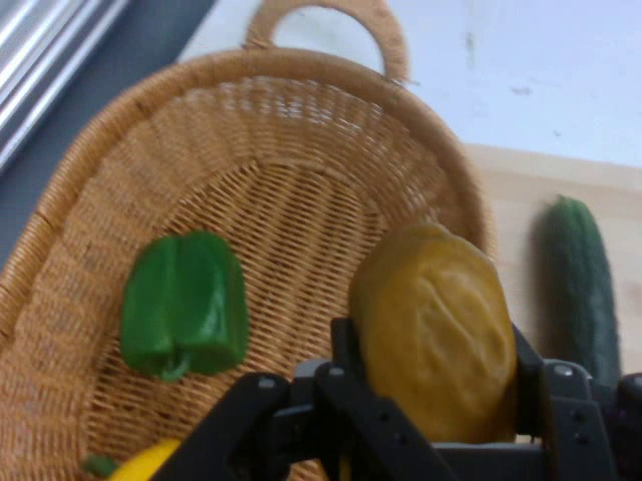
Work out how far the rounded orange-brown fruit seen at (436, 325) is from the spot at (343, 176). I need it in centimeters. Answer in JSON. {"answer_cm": 31.0}
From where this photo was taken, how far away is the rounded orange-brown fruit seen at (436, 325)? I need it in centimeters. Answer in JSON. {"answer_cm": 14.7}
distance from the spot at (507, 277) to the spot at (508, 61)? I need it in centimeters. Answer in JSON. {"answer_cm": 18.9}
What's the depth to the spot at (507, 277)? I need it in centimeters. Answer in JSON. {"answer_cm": 42.9}
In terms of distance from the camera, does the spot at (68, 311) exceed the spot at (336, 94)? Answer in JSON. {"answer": false}
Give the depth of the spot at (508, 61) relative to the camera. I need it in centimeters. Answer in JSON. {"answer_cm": 50.1}
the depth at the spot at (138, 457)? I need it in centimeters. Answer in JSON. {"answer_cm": 33.9}
